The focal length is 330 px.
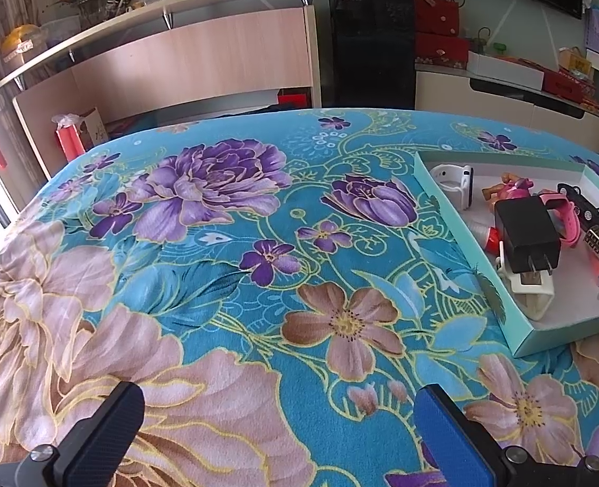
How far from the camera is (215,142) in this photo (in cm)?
43.1

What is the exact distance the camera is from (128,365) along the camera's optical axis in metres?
0.180

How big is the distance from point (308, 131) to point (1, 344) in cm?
43.4

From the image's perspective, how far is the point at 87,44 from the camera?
50.66 inches

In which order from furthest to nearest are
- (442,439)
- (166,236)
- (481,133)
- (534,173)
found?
(481,133) → (534,173) → (166,236) → (442,439)

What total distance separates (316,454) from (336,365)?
0.176ft

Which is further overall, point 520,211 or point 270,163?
point 270,163

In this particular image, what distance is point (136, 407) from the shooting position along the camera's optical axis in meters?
0.090

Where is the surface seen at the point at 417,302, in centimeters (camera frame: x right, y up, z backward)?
(8.0, -3.8, -20.7)

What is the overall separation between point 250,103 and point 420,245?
5.137 ft

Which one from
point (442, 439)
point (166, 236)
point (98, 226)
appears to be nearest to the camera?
point (442, 439)

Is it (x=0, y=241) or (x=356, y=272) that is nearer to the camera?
(x=356, y=272)

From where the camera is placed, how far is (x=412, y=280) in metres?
0.223

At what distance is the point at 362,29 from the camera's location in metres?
1.058

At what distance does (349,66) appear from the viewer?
1178mm

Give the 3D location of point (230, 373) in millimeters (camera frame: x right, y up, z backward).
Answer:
(-40, -74, -173)

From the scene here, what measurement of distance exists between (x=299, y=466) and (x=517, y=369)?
5.76 inches

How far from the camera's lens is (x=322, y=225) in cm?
27.7

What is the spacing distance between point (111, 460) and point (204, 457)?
0.278 feet

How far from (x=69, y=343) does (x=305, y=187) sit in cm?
25.7

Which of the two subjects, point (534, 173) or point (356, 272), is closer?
point (356, 272)

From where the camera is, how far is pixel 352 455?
0.443ft

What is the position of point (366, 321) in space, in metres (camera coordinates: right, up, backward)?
(0.043, -0.049, -0.199)
